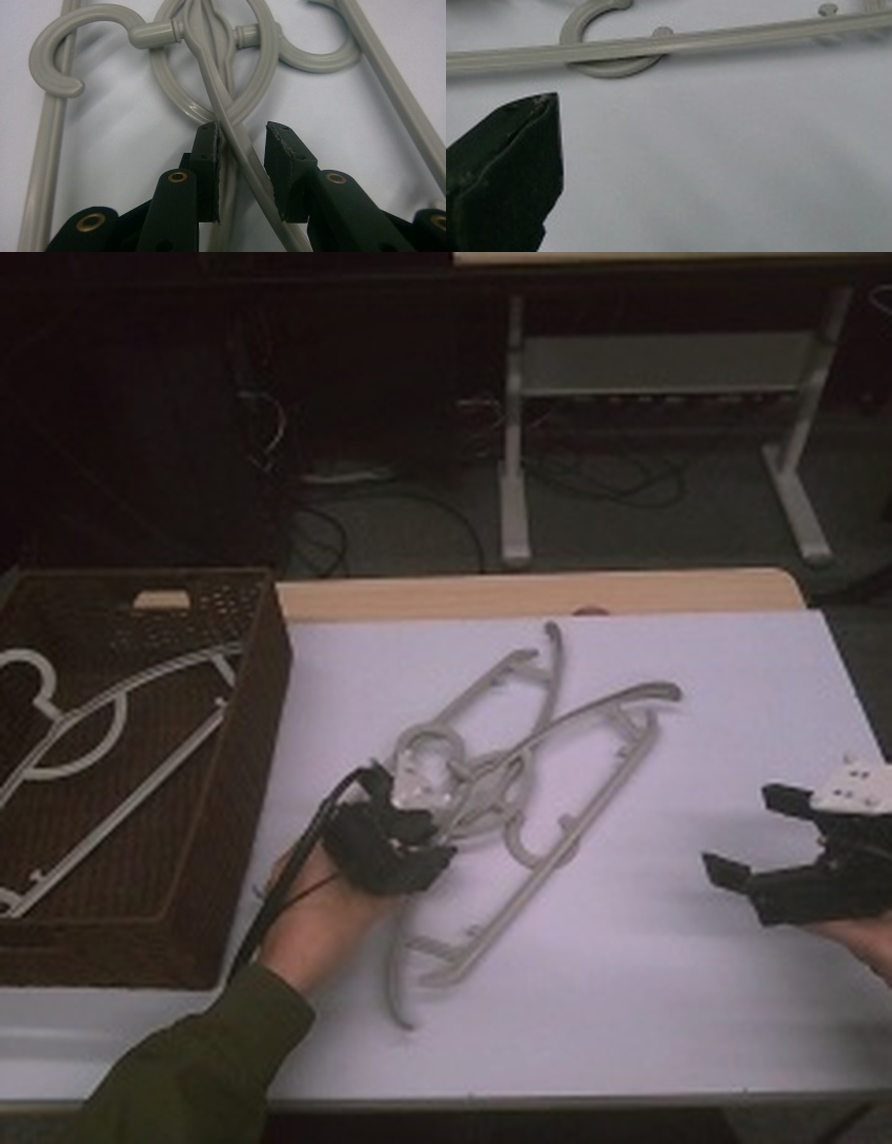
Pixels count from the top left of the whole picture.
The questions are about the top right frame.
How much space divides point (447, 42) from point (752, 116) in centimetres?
18.3

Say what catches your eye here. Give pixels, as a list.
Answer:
- grey hangers [618, 9]

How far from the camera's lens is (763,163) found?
200 mm

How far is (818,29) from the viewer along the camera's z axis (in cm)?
23.0

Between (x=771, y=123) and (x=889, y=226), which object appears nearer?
(x=889, y=226)

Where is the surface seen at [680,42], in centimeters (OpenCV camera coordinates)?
(0.6, -4.5, 23.6)

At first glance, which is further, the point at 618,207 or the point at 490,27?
the point at 490,27

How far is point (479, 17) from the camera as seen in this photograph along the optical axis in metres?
0.279

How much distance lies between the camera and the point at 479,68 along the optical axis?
245mm

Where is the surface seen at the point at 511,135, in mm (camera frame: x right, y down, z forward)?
(-26, 1, 77)

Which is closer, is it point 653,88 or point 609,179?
point 609,179

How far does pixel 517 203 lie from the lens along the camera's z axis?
78 millimetres

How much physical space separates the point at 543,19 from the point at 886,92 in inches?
7.80

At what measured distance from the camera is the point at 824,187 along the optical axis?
0.625 ft

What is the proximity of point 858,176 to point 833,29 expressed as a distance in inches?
3.25

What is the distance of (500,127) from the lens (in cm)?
8.0

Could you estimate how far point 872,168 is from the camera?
19.3 centimetres
